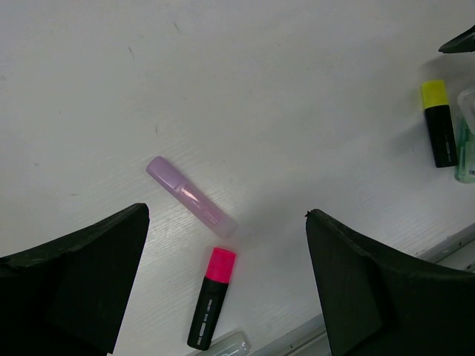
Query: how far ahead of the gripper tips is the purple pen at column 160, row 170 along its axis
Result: 0.127 m
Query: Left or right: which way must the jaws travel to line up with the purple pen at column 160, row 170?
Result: left
